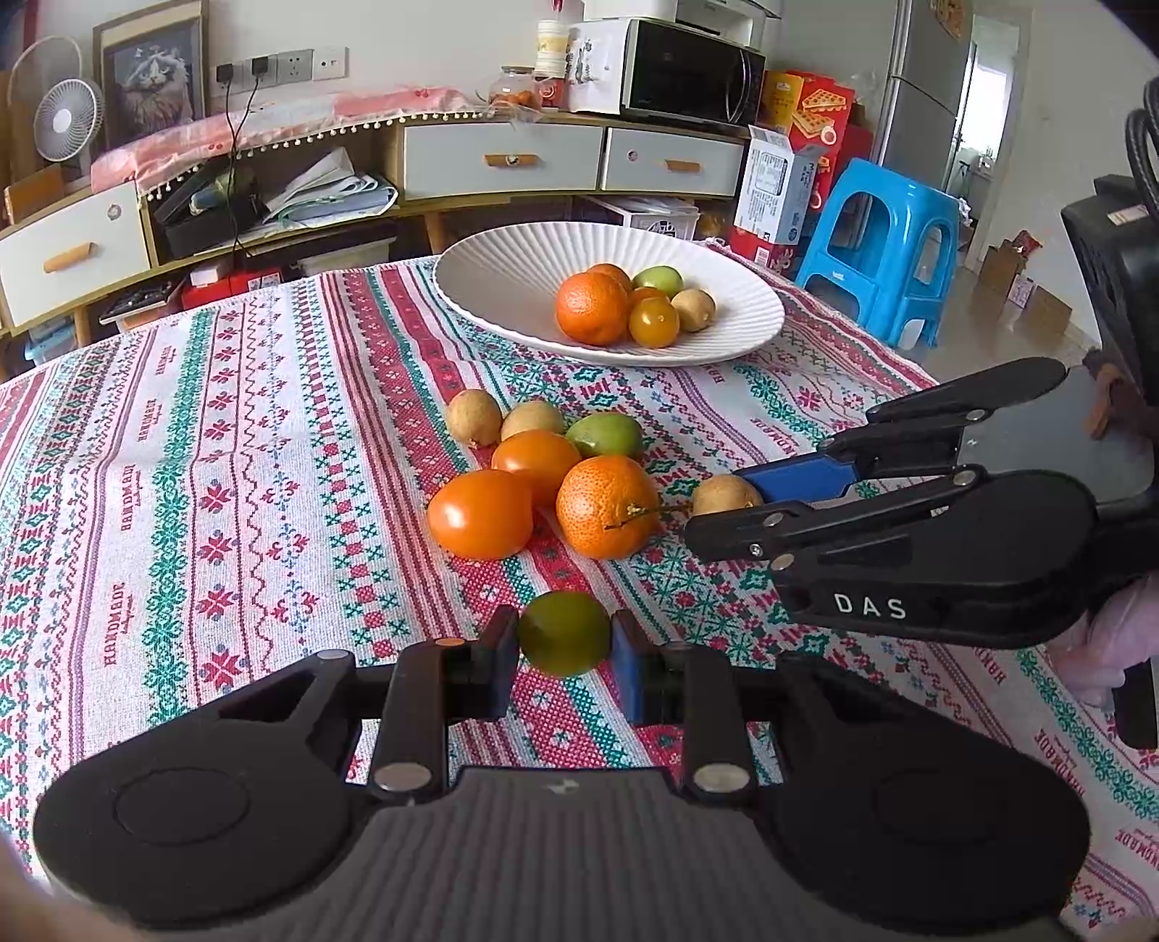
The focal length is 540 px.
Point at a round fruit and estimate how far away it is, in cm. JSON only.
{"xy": [563, 632], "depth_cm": 14.4}
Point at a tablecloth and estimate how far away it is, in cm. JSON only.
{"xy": [216, 434], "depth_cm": 23.0}
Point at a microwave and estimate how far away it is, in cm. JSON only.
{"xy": [689, 73], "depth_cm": 100.0}
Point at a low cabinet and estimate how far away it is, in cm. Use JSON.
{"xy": [506, 156], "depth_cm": 101.1}
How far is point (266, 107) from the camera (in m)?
0.750
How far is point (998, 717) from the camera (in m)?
0.148
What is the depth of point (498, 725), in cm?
15.1
